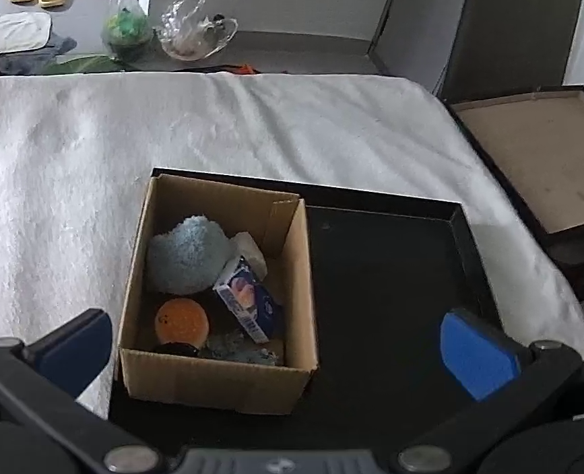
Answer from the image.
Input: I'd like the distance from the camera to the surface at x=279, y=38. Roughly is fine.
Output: approximately 69 inches
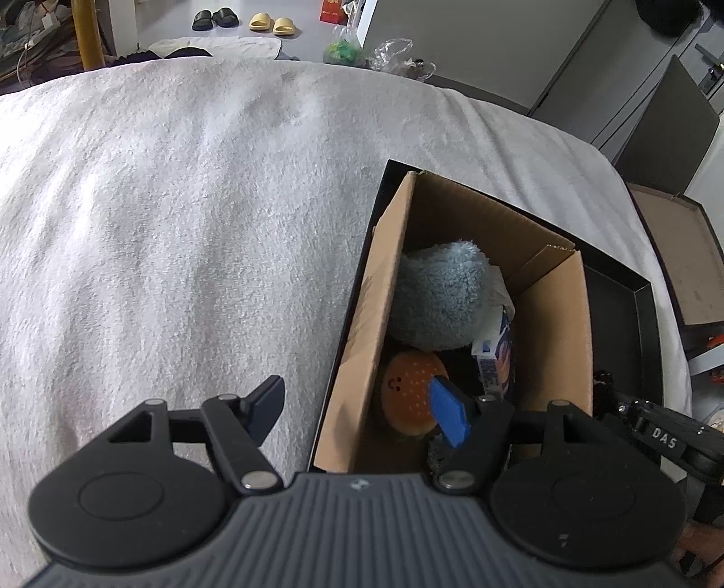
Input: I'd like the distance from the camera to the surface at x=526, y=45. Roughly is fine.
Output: approximately 40 inches
